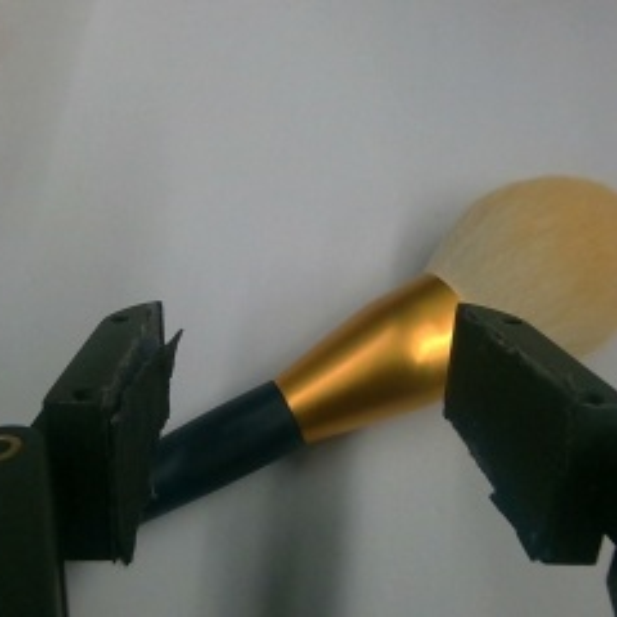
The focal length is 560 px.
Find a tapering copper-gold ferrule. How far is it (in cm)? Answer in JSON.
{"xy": [371, 374], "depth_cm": 12.7}
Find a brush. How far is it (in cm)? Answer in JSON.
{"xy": [541, 255], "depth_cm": 12.1}
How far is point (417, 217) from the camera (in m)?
0.163
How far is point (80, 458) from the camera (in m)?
0.070
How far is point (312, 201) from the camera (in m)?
0.164
